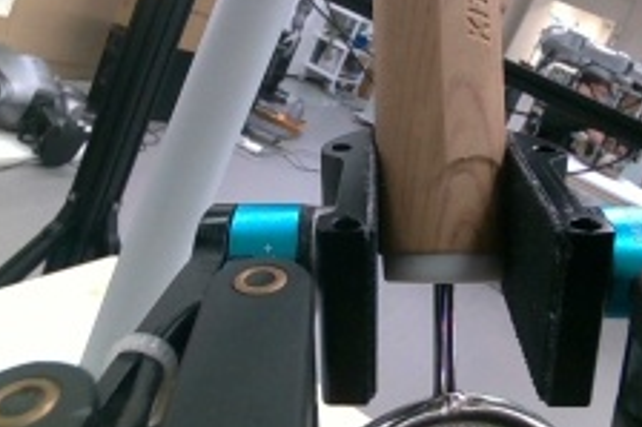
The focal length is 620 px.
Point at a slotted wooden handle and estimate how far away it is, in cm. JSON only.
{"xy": [439, 101], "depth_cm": 10.3}
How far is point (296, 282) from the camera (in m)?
0.071
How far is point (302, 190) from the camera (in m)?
3.222
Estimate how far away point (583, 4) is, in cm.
529.7
